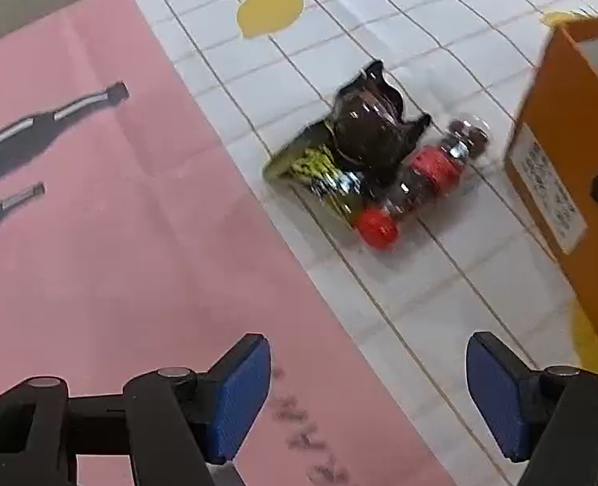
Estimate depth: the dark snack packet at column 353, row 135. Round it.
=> 13 in
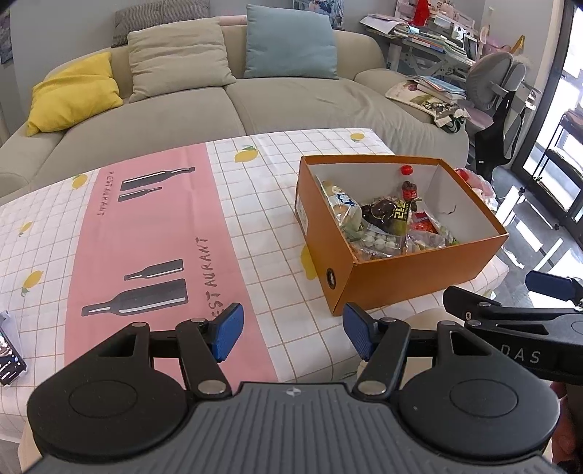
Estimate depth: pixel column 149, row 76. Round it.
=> 32 in
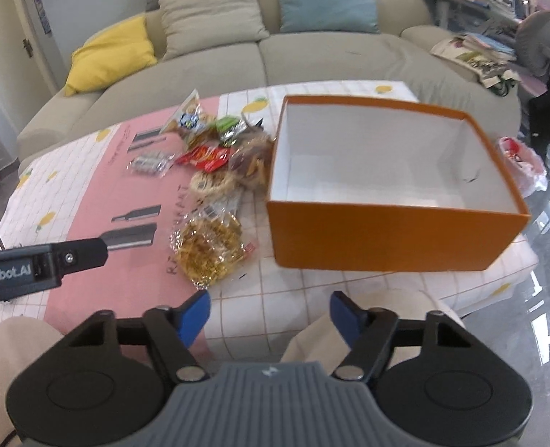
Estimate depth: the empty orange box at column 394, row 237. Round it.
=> 10 in
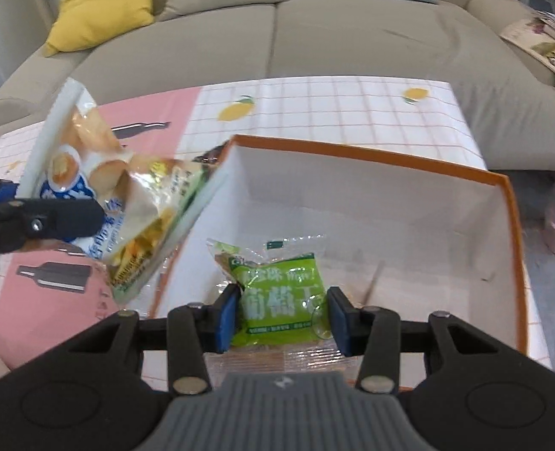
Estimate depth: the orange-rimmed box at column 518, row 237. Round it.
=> 9 in
